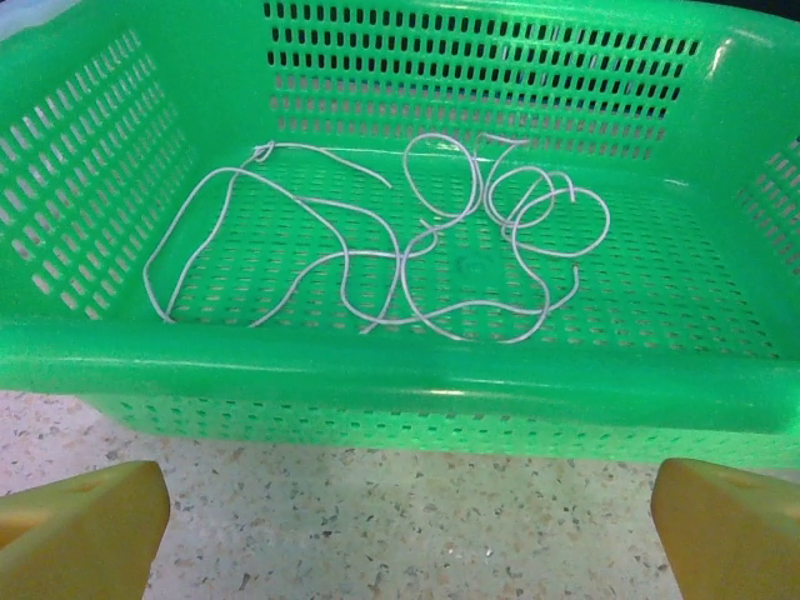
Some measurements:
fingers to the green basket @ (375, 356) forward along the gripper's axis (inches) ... 0.3
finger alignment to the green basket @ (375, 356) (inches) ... 0.2 left; 0.9 up
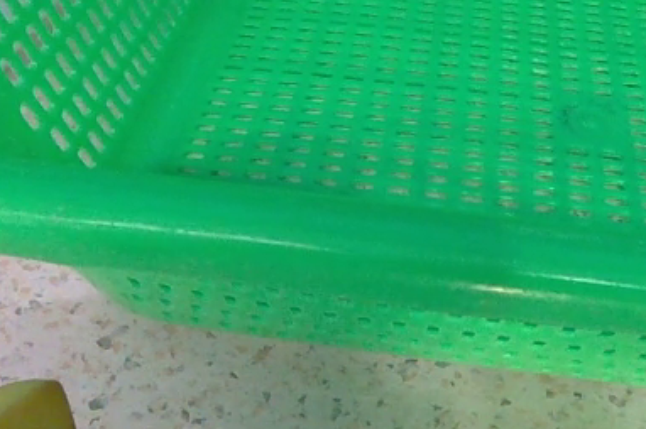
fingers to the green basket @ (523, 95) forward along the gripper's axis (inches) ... 6.5
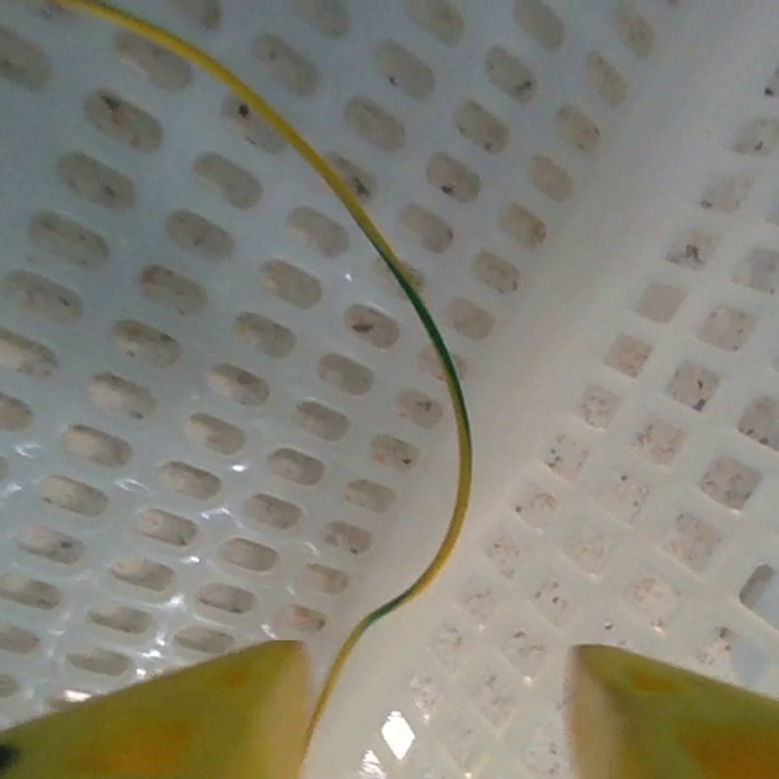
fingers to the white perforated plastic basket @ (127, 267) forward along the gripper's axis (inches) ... 1.6
